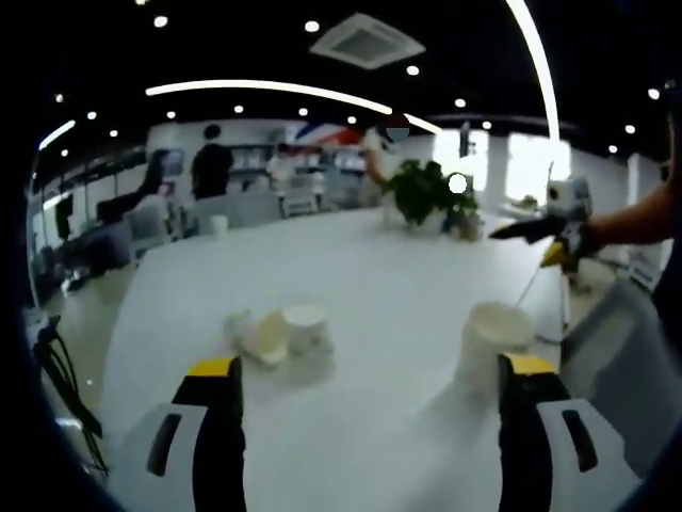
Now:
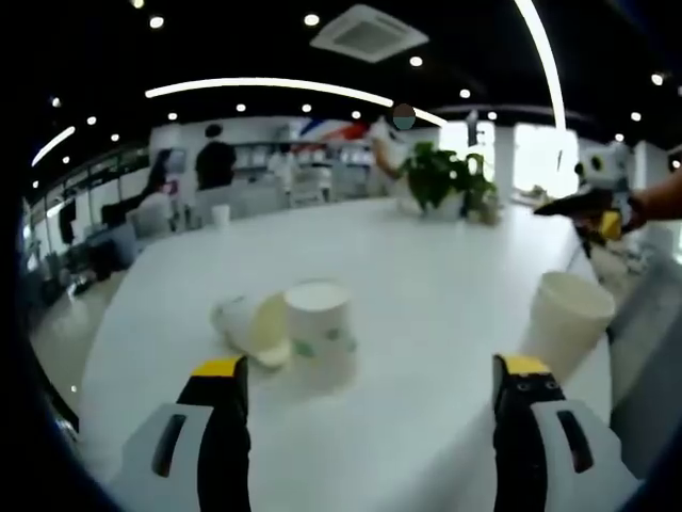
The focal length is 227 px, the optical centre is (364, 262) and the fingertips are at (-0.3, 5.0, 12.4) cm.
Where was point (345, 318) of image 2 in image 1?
[326, 332]
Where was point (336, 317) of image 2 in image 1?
[318, 330]
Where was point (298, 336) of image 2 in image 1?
[293, 344]
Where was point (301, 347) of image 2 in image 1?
[294, 351]
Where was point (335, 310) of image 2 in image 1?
[319, 328]
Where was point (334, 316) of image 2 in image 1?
[318, 331]
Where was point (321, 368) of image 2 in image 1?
[310, 367]
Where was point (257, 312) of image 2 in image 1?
[261, 325]
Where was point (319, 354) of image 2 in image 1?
[307, 356]
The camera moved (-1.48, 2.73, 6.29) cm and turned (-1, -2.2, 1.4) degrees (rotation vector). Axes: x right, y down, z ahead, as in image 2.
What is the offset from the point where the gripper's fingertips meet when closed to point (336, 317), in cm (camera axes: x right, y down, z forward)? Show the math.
Same point in image 1: (318, 330)
Lens distortion: too large to triangulate
Estimated depth ≈ 16.1 cm
Right of the camera ≈ -2.1 cm
Down from the camera ≈ 4.0 cm
From the fingertips = (right, down, depth) - fingertips = (-2.1, 4.0, 16.1) - (-0.3, 5.0, 12.4) = (-1.8, -1.0, 3.7) cm
Between the fingers? no
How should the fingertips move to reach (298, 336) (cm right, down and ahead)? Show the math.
Same point in image 1: (293, 344)
Lens distortion: small
Without the rotation = (293, 344) rotated by (1, 2.2, -1.4) degrees = (305, 340)
Parallax in x = 305 - 298 = 7 px, too small to triangulate
Estimated depth ≈ 16.3 cm
Right of the camera ≈ -5.1 cm
Down from the camera ≈ 5.7 cm
From the fingertips = (right, down, depth) - fingertips = (-5.1, 5.7, 16.3) - (-0.3, 5.0, 12.4) = (-4.8, 0.7, 3.9) cm
Between the fingers? no
